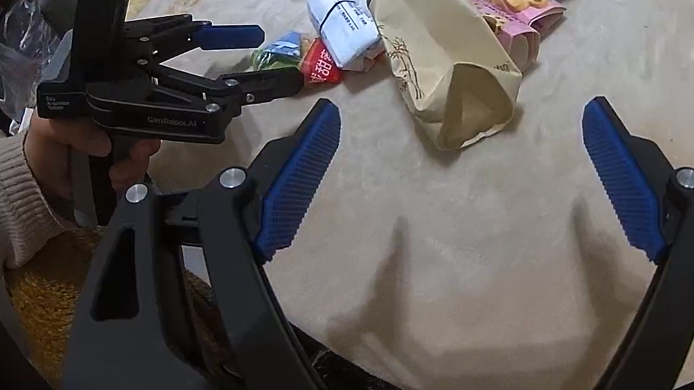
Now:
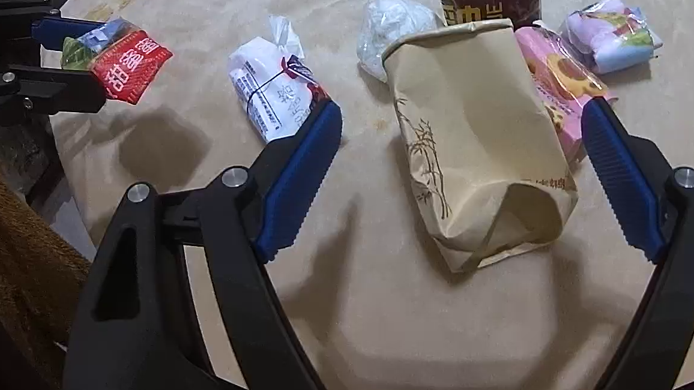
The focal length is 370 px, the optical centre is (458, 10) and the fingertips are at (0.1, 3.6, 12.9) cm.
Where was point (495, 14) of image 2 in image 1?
out of view
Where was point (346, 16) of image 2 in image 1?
out of view
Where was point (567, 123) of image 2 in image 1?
[507, 26]
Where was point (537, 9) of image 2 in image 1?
out of view
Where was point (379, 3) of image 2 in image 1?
out of view
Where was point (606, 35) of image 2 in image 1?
out of view
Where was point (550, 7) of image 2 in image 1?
out of view
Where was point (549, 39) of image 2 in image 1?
out of view
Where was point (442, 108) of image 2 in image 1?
[411, 28]
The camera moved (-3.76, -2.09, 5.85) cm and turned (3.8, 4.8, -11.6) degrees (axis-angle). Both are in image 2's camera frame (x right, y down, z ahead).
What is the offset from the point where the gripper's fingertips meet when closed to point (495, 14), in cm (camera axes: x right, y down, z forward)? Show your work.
Same point in image 1: out of view, so can't triangulate
Depth ≈ 20.1 cm
Right of the camera = (x − centre x) × depth ÷ focal length = (495 − 458) × 20.1 ÷ 370 = 2.0 cm
Down from the camera = (y − centre y) × depth ÷ focal length = (14 − 10) × 20.1 ÷ 370 = 0.2 cm
Offset = (right, down, depth) − fingertips = (2.0, 0.2, 20.1) − (0.1, 3.6, 12.9) = (1.9, -3.4, 7.2) cm
Would the fingertips close on that exact spot? no
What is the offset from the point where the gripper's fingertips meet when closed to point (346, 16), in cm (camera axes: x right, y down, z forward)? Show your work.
Same point in image 1: out of view, so can't triangulate
Depth ≈ 24.0 cm
Right of the camera ≈ -7.5 cm
Down from the camera ≈ 0.4 cm
Offset = (right, down, depth) − fingertips = (-7.5, 0.4, 24.0) − (0.1, 3.6, 12.9) = (-7.6, -3.2, 11.1) cm
Would the fingertips close on that exact spot? no
